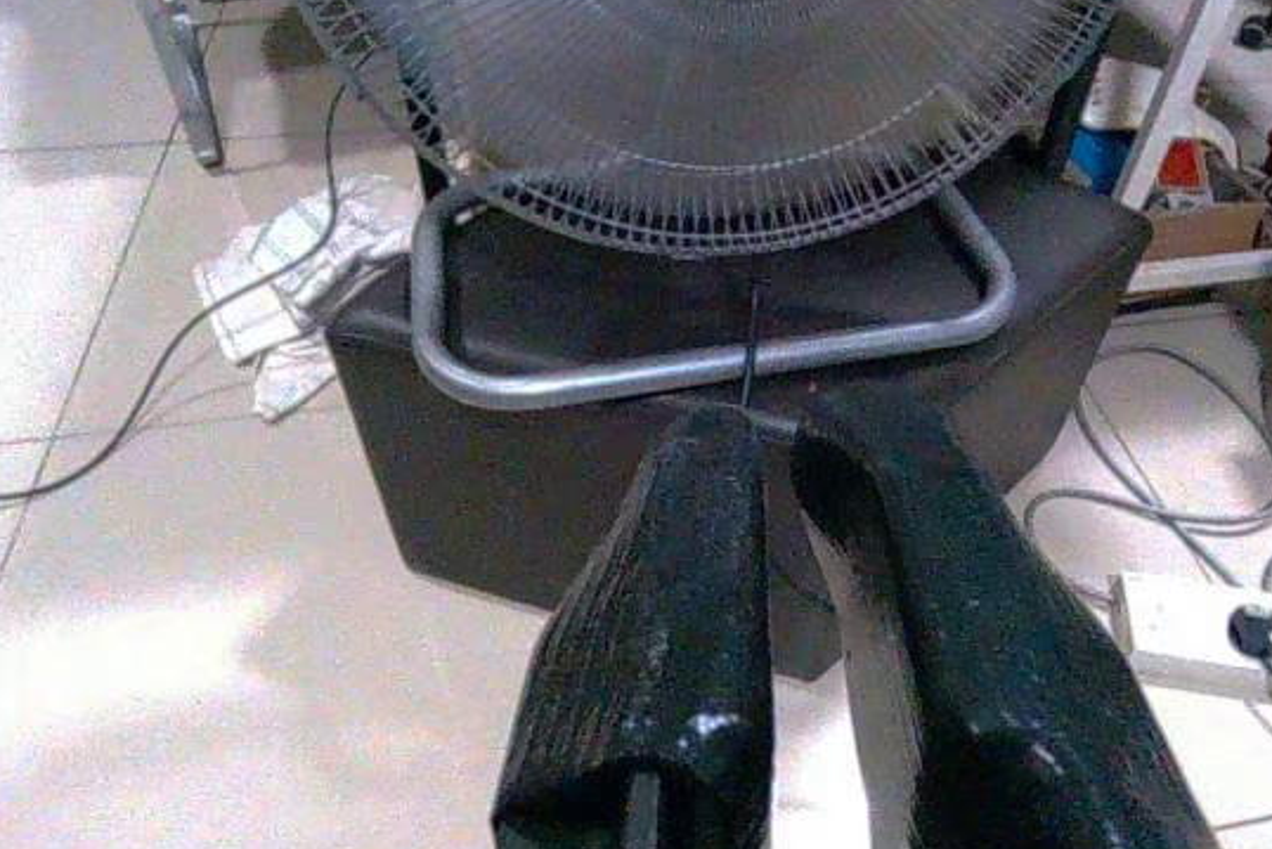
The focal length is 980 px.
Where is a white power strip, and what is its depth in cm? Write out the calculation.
Pixel: (1169, 618)
Edge pixels: (1184, 688), (1202, 581)
Apparent size = √((1202 − 1184)² + (688 − 581)²) = 109 px
Physical size ≈ 9.5 cm
Distance from the camera = focal length × physical size / apparent size = 980 × 9.5 / 109 = 85.4 cm
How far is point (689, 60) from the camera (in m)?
0.502
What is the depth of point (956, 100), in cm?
55.4
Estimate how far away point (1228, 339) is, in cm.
115.7
